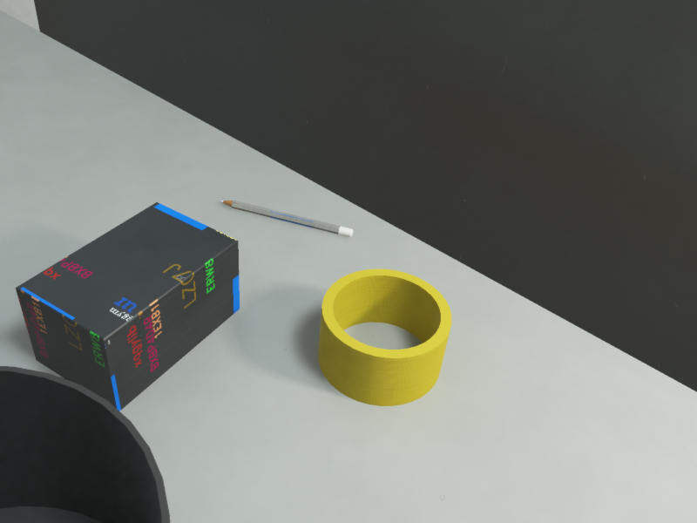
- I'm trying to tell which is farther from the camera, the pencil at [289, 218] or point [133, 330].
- the pencil at [289, 218]
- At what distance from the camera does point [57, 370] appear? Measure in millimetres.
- ~472 millimeters
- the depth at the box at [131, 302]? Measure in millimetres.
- ~438 millimeters
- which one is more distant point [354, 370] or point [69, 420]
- point [354, 370]
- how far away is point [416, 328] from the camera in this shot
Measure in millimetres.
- ~527 millimeters
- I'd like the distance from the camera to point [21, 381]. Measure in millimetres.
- ~330 millimeters
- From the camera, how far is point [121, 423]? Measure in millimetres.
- ~310 millimeters
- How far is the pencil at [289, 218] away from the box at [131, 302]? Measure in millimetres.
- ~221 millimeters
